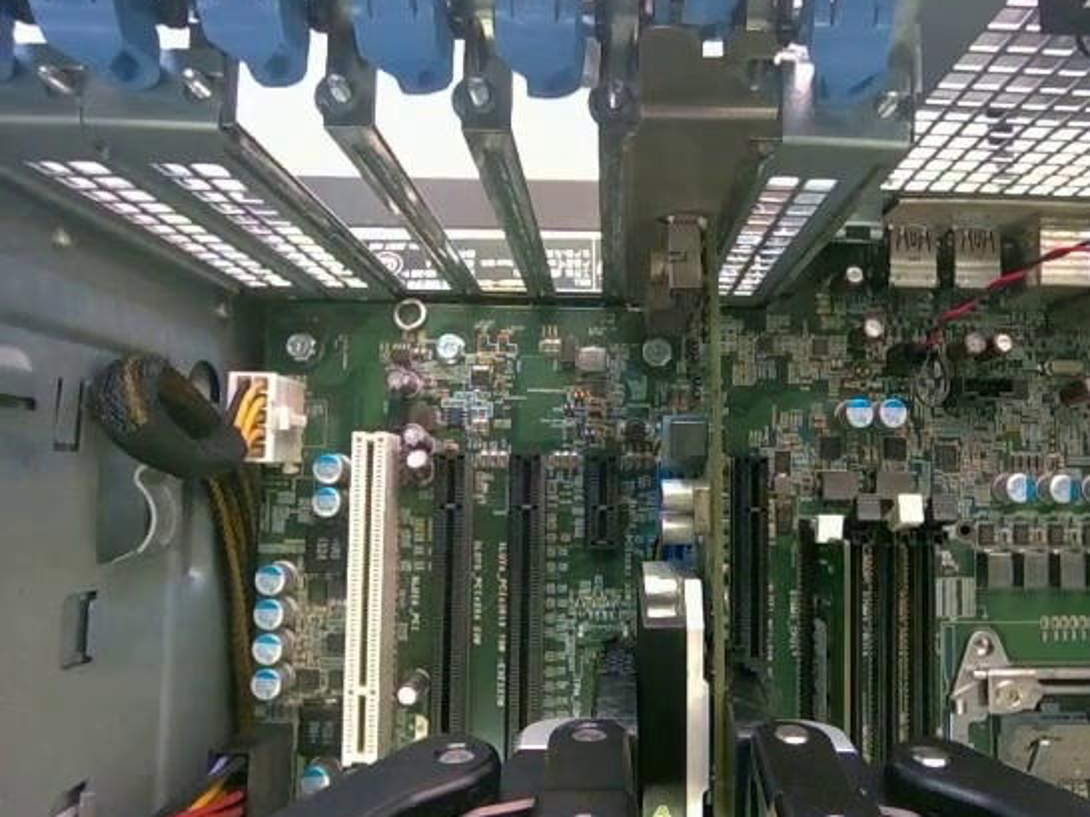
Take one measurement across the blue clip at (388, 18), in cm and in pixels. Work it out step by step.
Physical size ≈ 1.3 cm
Edges: (353, 23), (448, 12)
Apparent size = √((448 − 353)² + (23 − 12)²) = 96 px
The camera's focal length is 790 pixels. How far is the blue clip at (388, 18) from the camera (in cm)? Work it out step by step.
Depth = focal length × physical size ÷ apparent size = 790 × 1.3 ÷ 96 = 10.7 cm
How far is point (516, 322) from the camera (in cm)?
22.3
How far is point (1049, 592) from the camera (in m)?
0.22
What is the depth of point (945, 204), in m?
0.20
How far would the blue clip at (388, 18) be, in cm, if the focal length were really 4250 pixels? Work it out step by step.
Depth = focal length × physical size ÷ apparent size = 4250 × 1.3 ÷ 96 = 57.6 cm
